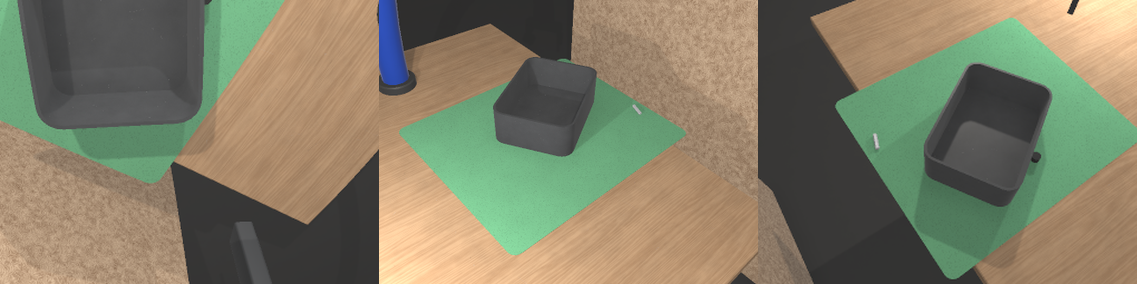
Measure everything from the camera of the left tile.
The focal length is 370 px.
Tell me the distance from the viewpoint to the bin located at (112, 7). In inches, please. Roughly is fine. Write numbers in words. -> Fifteen inches
Need depth of the point at (153, 252) from the camera. In inches, please. Roughly is fine. Write numbers in words. -> Thirty-five inches
What is the distance between the camera and the point at (51, 188) in inches? Roughly is fine. Write numbers in words. -> Thirty-three inches
Is the point at (200, 186) or is the point at (179, 101) the farther one from the camera? -> The point at (200, 186)
